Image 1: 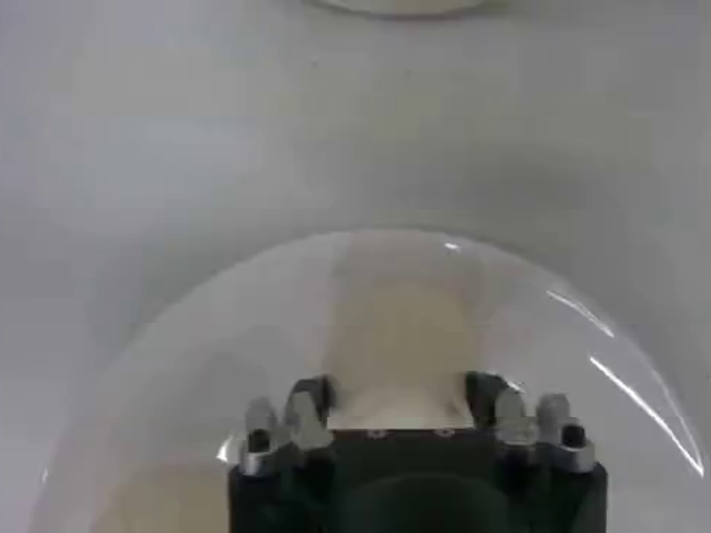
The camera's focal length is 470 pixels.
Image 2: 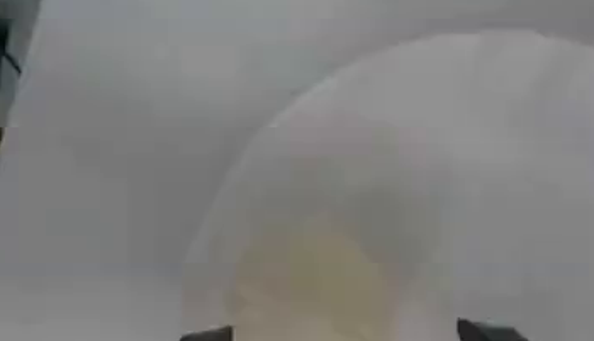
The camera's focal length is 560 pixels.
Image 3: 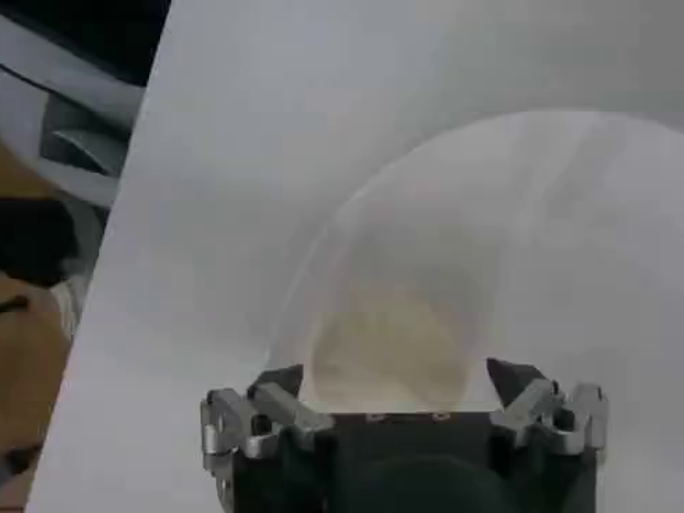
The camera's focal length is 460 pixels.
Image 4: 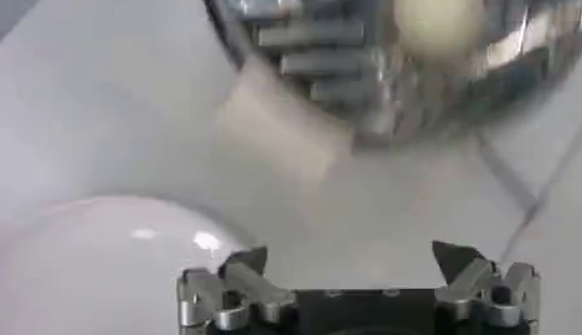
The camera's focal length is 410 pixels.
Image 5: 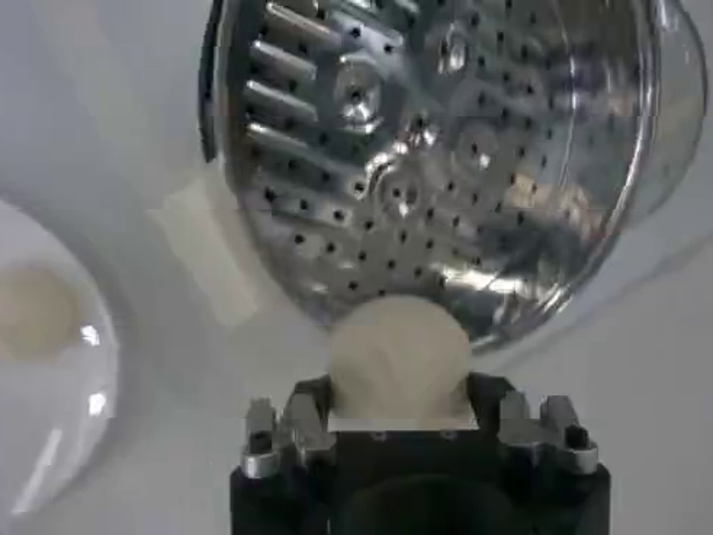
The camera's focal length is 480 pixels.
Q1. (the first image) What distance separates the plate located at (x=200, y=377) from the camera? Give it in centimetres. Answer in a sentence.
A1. In camera coordinates, the plate located at (x=200, y=377) has a depth of 21.9cm.

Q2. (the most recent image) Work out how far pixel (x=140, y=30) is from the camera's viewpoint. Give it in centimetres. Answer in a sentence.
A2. The depth of pixel (x=140, y=30) is 39.1cm.

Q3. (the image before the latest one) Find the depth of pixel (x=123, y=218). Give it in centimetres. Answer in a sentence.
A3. Pixel (x=123, y=218) sits 42.4cm from the camera.

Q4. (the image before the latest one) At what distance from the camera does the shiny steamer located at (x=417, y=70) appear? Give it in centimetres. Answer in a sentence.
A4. The shiny steamer located at (x=417, y=70) lies at roughly 32.0cm from the camera.

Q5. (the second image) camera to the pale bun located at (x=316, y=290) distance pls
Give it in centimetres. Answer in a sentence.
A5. The camera sees the pale bun located at (x=316, y=290) at a depth of 27.5cm.

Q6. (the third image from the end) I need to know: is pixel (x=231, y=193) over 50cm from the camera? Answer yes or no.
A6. No.

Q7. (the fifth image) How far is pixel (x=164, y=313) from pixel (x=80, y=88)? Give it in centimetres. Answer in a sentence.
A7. The vector from pixel (x=164, y=313) to pixel (x=80, y=88) has a length of 19.7cm.

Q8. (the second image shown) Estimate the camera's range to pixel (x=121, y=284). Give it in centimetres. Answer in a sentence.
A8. From the look of it, pixel (x=121, y=284) is 29.0cm from the camera.

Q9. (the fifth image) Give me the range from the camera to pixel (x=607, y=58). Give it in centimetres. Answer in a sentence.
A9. Along the camera's viewing axis, pixel (x=607, y=58) is 33.3cm out.

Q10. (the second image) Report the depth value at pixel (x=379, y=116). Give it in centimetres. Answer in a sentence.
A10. From the look of it, pixel (x=379, y=116) is 27.7cm from the camera.

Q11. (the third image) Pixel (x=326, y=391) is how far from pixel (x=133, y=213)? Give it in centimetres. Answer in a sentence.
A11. Pixel (x=133, y=213) and pixel (x=326, y=391) are 15.7cm apart.

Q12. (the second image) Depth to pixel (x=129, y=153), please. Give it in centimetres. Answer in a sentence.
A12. The camera is separated from pixel (x=129, y=153) by 30.0cm.

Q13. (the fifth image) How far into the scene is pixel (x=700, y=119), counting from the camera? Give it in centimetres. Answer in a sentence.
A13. Looking through the camera, pixel (x=700, y=119) is about 63.2cm away.

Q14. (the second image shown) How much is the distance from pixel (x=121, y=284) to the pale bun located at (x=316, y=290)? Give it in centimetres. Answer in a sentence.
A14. The estimated distance from the pale bun located at (x=316, y=290) to pixel (x=121, y=284) is 10.3cm.

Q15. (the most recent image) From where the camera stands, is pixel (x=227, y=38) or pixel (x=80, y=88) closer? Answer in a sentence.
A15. From the camera's viewpoint, the closer of pixel (x=227, y=38) and pixel (x=80, y=88) is pixel (x=227, y=38).

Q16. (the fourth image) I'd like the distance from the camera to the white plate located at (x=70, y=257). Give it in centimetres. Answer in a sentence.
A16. The camera is separated from the white plate located at (x=70, y=257) by 42.6cm.

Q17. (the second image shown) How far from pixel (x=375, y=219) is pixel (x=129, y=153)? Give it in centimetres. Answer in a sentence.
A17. The distance of pixel (x=129, y=153) from pixel (x=375, y=219) is about 13.5cm.

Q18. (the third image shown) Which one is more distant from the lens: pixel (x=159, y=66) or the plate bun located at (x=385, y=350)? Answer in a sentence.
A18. When pixel (x=159, y=66) and the plate bun located at (x=385, y=350) are compared by camera distance, the farther is pixel (x=159, y=66).

